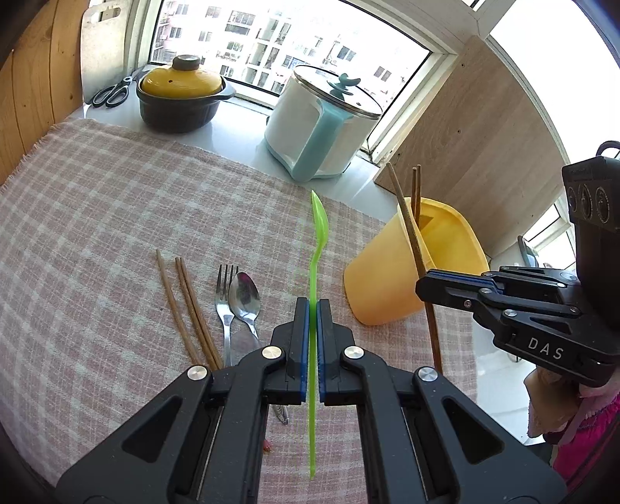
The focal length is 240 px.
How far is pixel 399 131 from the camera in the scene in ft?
1.499

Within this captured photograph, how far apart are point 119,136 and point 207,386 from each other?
42.0 cm

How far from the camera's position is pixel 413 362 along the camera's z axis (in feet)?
0.959

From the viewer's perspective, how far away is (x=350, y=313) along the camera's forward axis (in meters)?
0.295

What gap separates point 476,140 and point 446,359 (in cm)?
44.2

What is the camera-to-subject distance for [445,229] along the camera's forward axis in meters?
0.293

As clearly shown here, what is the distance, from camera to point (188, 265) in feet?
0.779

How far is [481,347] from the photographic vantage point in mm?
376

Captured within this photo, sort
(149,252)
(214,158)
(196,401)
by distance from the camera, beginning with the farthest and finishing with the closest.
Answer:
1. (214,158)
2. (149,252)
3. (196,401)

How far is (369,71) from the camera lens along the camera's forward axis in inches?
16.58

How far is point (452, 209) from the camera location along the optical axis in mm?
270

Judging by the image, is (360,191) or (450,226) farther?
(360,191)

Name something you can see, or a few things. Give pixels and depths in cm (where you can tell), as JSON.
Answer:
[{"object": "metal spoon", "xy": [243, 297], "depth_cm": 24.1}, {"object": "checked cloth", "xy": [96, 217]}, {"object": "yellow container", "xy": [391, 279], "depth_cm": 22.8}, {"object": "green plastic spoon", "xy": [318, 248]}, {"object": "yellow lid", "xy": [183, 83], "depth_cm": 26.6}]

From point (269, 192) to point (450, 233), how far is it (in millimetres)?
266

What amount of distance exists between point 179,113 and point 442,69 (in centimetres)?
49.4

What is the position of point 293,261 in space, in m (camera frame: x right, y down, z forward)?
(-0.022, 0.021, 0.300)

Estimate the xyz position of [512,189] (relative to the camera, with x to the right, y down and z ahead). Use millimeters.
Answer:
(529, -146, 449)

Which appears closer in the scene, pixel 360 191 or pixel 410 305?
pixel 410 305
